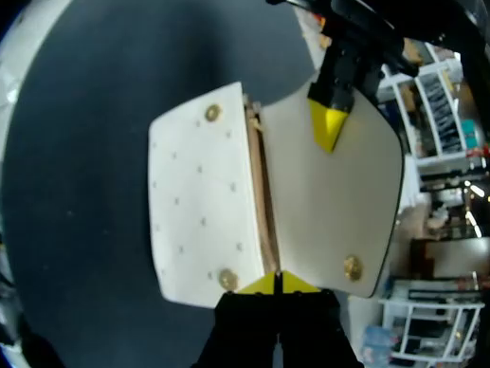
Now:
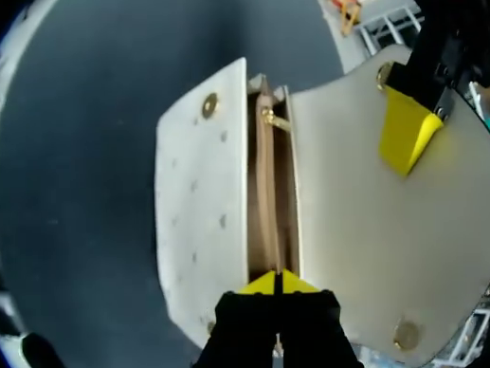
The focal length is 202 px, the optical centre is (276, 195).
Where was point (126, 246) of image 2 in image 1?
[122, 234]
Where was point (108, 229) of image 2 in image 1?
[106, 218]
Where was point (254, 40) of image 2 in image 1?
[234, 53]
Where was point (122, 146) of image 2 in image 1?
[120, 144]
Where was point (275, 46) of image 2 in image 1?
[252, 59]
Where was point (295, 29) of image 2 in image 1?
[270, 42]
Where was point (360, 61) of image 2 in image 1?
hidden
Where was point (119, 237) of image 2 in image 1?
[116, 226]
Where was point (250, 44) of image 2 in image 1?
[230, 56]
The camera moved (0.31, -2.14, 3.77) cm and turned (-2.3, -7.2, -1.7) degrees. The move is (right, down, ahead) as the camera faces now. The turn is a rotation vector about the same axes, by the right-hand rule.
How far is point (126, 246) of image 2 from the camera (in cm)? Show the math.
Match in image 1: (122, 234)
Lens distortion: too large to triangulate
Depth by eye ≈ 16.4 cm
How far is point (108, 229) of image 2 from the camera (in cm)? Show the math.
Match in image 1: (106, 218)
Lens distortion: too large to triangulate
Depth by eye ≈ 15.3 cm
